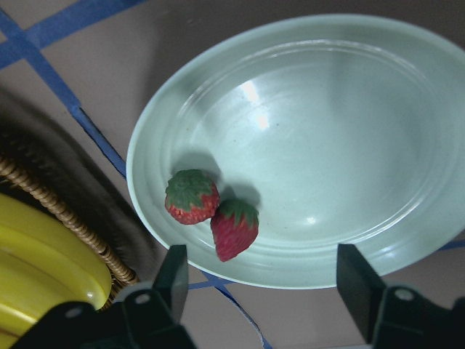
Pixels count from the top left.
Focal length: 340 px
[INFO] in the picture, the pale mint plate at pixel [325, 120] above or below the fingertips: above
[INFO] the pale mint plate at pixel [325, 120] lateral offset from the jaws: right by 1.3 in
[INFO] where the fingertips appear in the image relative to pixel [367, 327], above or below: above
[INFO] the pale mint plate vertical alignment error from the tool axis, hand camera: up by 2.4 in
